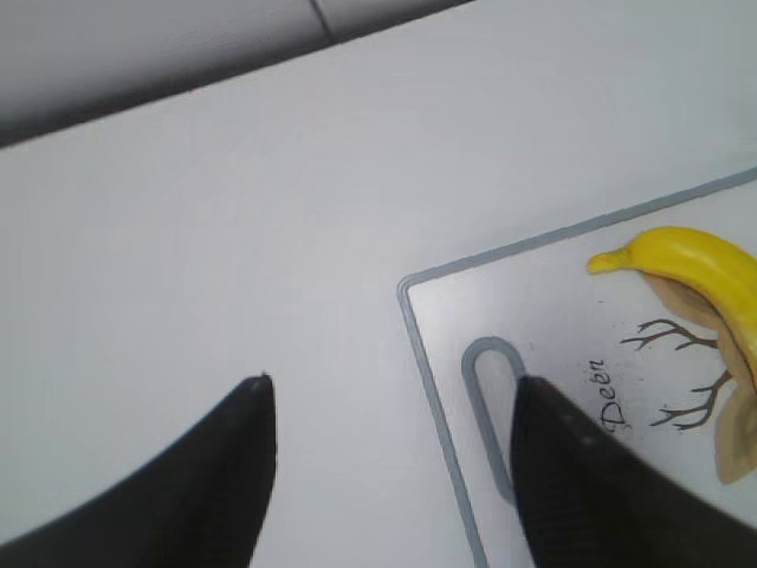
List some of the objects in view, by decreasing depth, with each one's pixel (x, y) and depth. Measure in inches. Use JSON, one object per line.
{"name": "white cutting board", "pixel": [568, 326], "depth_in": 15.1}
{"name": "yellow banana", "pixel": [724, 273], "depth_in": 13.6}

